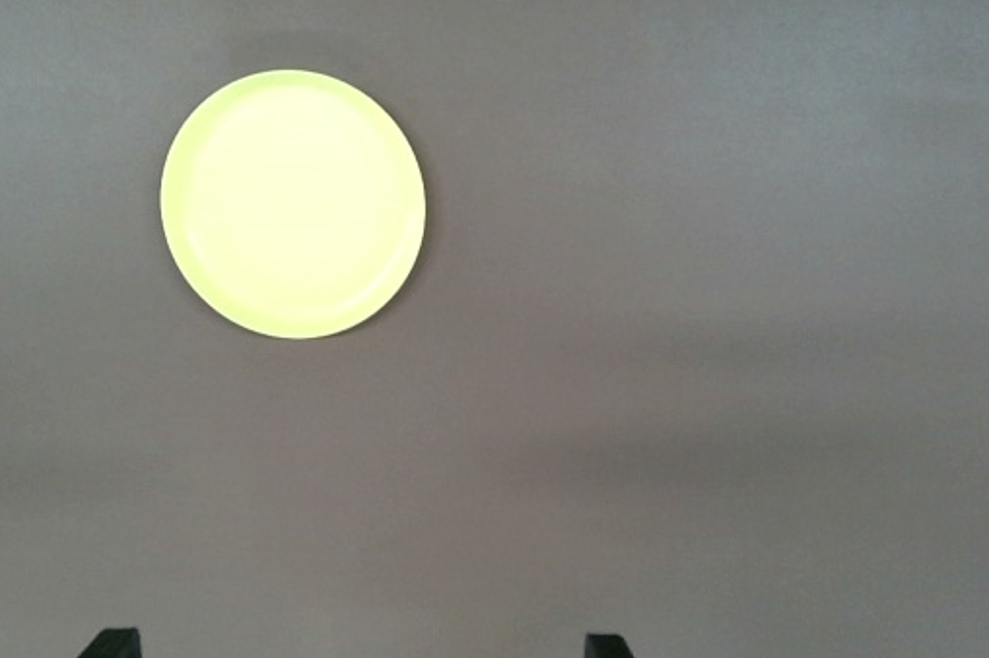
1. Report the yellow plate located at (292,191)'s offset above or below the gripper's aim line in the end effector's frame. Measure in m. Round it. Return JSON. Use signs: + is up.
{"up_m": 0.15}
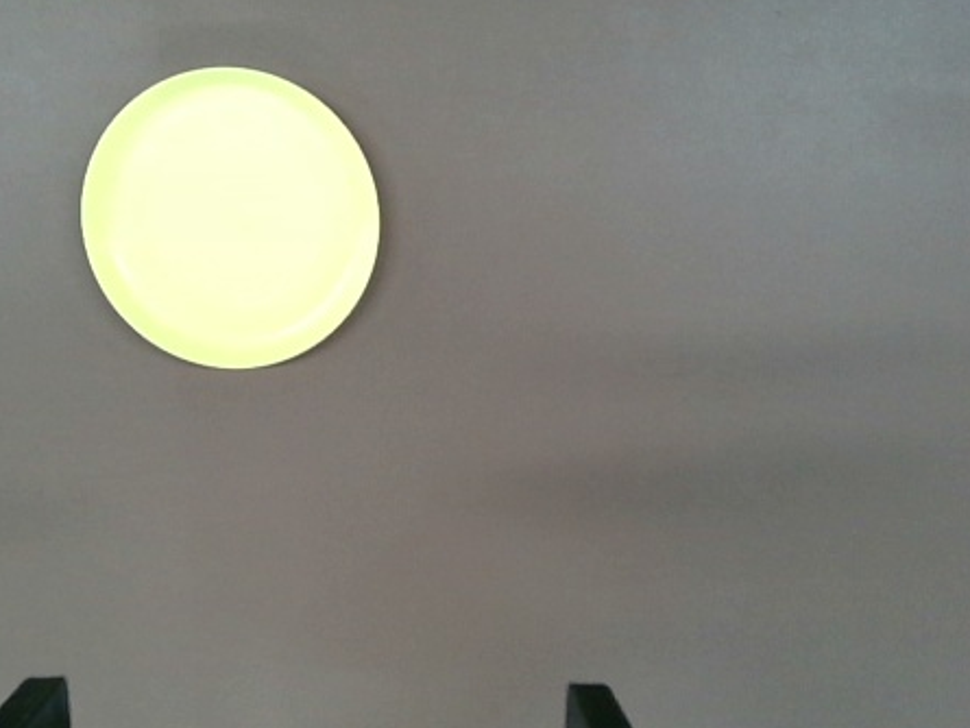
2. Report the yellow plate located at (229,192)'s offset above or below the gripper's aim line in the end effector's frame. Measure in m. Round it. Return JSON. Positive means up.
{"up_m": 0.15}
